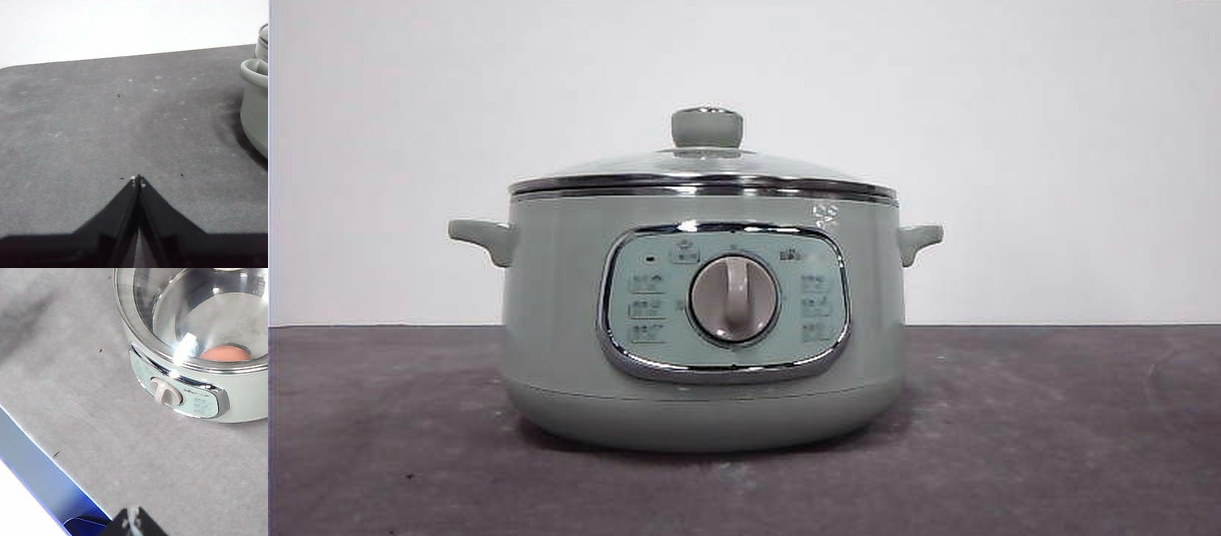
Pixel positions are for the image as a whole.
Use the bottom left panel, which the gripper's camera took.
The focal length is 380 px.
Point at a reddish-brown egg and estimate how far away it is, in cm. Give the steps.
Location: (227, 353)
Edges: (204, 353), (248, 353)
Apparent size = 248 - 204 = 44 px
Physical size ≈ 5.1 cm
Distance = focal length × physical size / apparent size = 380 × 5.1 / 44 = 44.0 cm
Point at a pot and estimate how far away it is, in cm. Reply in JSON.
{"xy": [253, 386], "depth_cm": 35.4}
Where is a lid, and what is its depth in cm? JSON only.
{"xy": [244, 293], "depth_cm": 47.5}
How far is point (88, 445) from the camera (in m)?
0.490
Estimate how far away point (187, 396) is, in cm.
38.1
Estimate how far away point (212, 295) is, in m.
0.485
